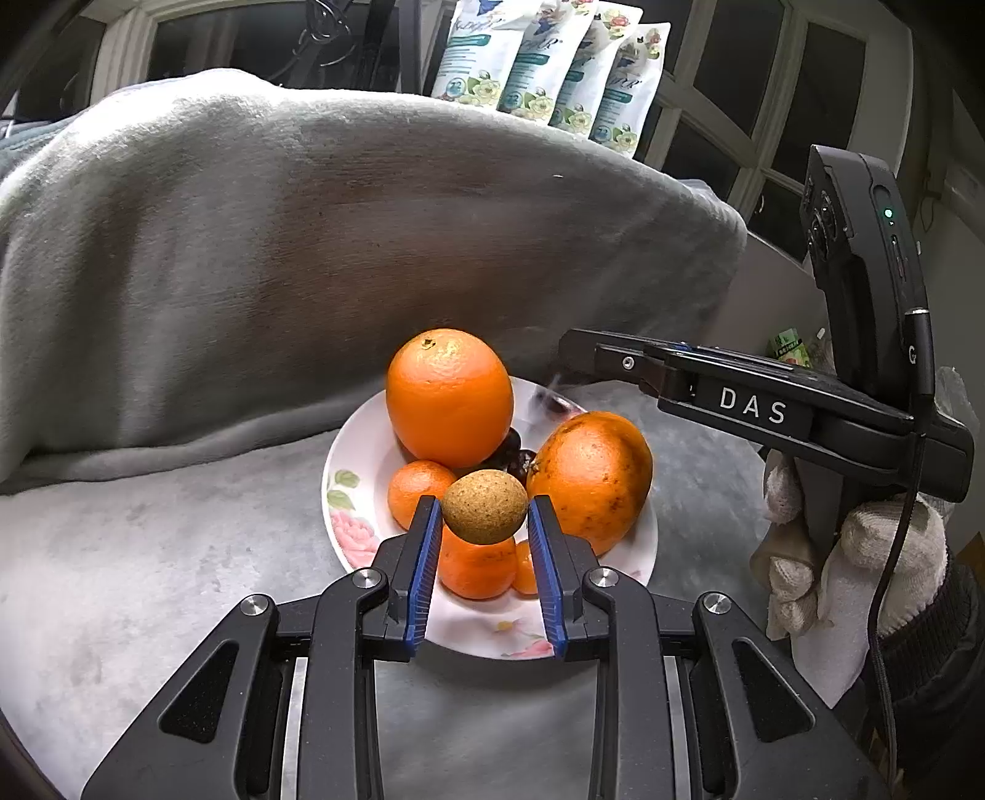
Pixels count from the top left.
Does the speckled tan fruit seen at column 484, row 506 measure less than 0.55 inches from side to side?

no

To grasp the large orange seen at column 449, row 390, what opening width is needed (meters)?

Best guess: 0.060 meters.

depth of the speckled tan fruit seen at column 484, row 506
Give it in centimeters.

Maybe 11.3 centimeters.

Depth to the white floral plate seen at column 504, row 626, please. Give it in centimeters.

Roughly 14.3 centimeters.

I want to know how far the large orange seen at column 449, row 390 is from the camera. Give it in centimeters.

16.4 centimeters.

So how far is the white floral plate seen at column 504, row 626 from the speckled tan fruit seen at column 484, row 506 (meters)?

Looks like 0.070 meters.

